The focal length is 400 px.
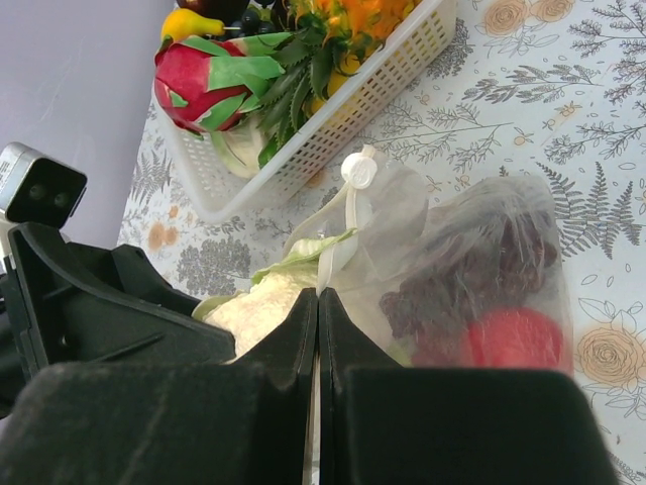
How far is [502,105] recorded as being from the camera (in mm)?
363

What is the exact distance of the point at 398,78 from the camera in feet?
1.269

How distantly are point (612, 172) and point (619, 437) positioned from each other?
0.198m

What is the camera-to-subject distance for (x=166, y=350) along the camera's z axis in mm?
188

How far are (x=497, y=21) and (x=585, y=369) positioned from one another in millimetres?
321

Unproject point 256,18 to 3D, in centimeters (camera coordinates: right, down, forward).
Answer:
(-6.5, -22.2, 38.2)

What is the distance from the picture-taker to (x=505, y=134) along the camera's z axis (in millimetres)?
358

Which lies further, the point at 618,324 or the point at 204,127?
the point at 204,127

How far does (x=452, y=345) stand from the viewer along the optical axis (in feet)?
1.023

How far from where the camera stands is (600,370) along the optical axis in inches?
11.63

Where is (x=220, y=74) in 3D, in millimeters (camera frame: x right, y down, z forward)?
(-93, -155, 355)

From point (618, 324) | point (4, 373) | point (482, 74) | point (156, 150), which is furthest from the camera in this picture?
point (156, 150)

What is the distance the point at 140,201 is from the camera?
0.692m

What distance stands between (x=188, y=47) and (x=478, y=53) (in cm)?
27.9

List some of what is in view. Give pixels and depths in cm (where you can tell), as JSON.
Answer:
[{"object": "white basket", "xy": [405, 61], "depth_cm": 36.5}, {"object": "dragon fruit", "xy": [197, 76], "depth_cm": 36.4}, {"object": "red round fruit", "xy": [509, 337]}]

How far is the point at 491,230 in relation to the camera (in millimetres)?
329

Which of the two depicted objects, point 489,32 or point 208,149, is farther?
point 208,149

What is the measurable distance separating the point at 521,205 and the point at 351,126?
0.614 feet
